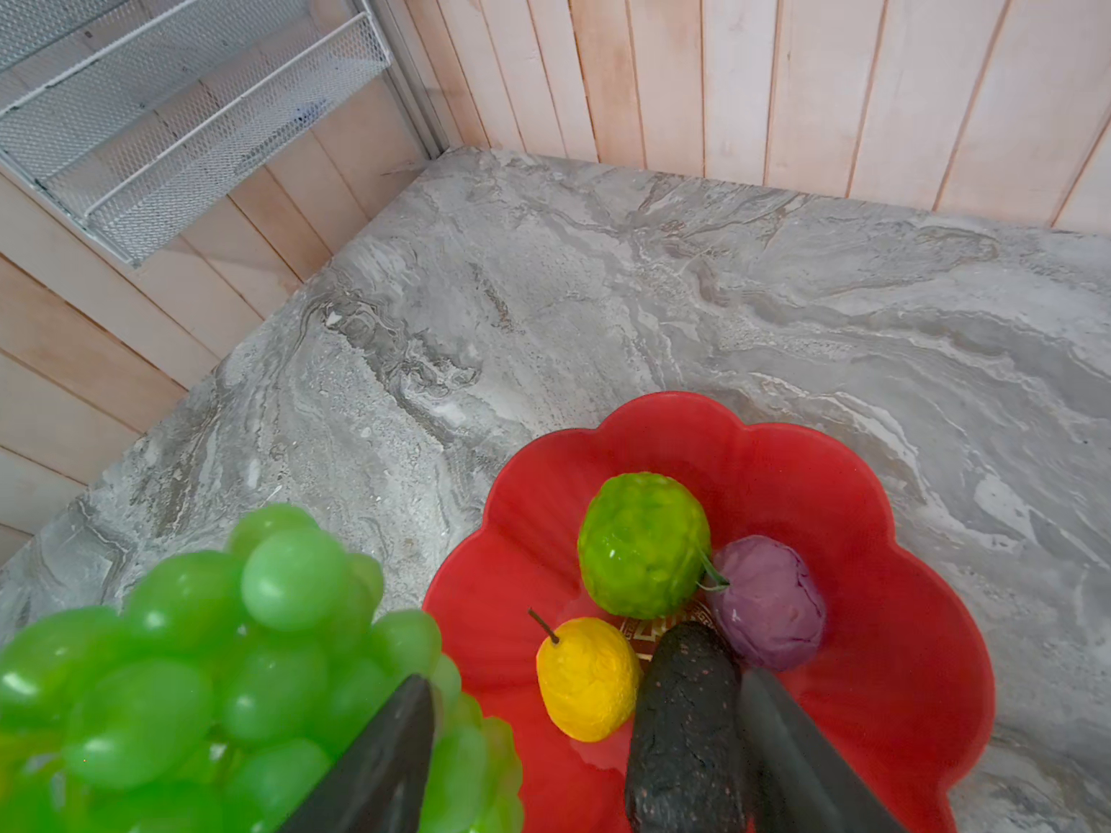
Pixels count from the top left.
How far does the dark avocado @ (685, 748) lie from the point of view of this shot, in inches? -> Roughly 7.7 inches.
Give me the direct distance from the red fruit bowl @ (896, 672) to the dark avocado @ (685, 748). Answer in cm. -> About 10.0 centimetres apart.
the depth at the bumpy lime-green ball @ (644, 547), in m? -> It's 0.229 metres away.
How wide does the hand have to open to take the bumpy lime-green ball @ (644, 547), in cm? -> Somewhere near 6.8 centimetres.
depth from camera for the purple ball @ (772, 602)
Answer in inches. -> Around 8.4 inches.
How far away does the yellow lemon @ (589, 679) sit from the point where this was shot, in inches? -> Approximately 8.8 inches.
